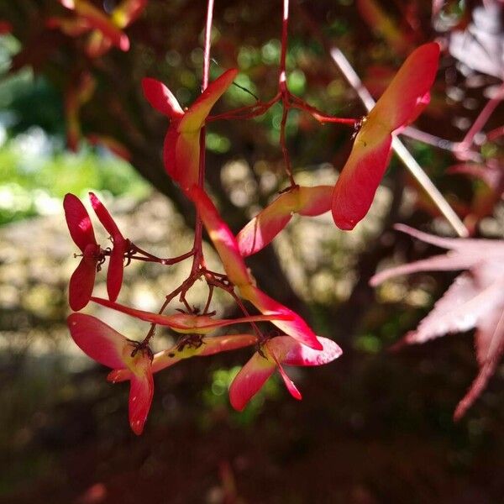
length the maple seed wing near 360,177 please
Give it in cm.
1.5 centimetres
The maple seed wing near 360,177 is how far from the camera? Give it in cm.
14.5 centimetres
